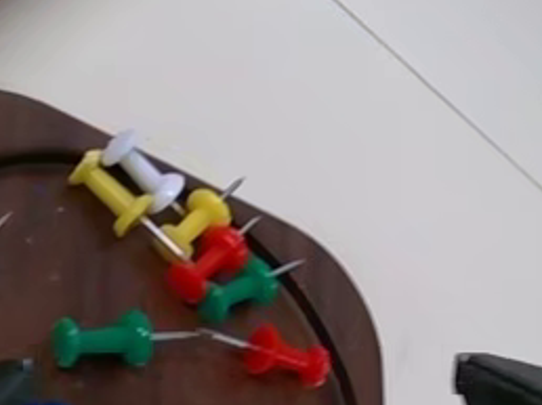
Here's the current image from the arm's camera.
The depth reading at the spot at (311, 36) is twenty-three centimetres.
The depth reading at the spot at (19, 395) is nine centimetres.
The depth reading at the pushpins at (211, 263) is fifteen centimetres.
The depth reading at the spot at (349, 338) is seventeen centimetres.
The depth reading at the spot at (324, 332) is seventeen centimetres.
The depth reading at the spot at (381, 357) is seventeen centimetres.
